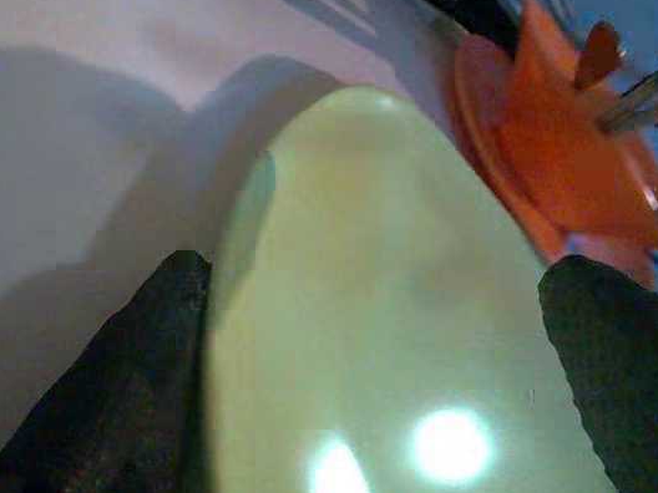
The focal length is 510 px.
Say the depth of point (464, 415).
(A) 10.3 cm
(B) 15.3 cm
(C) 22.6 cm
(B)
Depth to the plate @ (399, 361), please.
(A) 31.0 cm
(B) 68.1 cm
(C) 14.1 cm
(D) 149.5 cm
(C)
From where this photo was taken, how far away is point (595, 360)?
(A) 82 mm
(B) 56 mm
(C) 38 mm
(A)
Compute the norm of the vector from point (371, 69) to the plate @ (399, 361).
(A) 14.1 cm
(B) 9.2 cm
(A)
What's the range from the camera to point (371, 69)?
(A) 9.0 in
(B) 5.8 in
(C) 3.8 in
(A)
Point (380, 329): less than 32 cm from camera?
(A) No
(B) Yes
(B)
